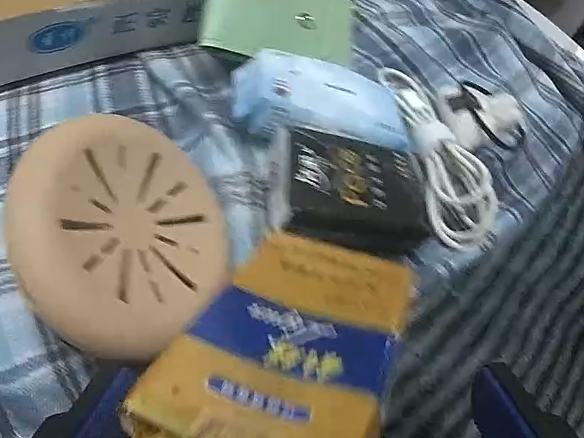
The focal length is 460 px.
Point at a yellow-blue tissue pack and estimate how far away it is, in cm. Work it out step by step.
Pixel: (266, 395)
Edge pixels: (172, 341), (381, 398)
Size in the image = √((381 − 172)² + (398 − 341)²) = 217 px
Actual size ≈ 5.3 cm
Depth = focal length × actual size ÷ size in the image = 460 × 5.3 ÷ 217 = 11.2 cm
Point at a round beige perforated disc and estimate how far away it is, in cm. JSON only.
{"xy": [115, 232], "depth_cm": 12.9}
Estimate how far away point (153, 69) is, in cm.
21.4
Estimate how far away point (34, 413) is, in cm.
11.7
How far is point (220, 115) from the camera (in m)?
0.21
